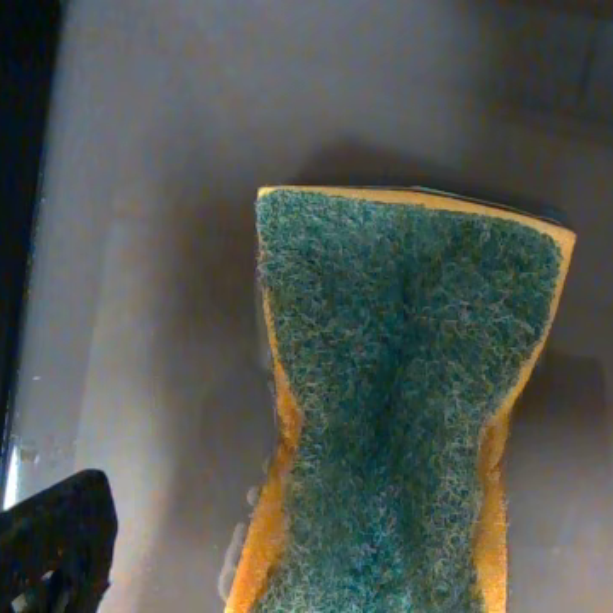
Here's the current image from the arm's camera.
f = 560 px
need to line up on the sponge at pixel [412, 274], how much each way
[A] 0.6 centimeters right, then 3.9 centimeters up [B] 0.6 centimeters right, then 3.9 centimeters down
A

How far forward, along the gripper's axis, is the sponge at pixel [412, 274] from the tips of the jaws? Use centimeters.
0.9 centimeters

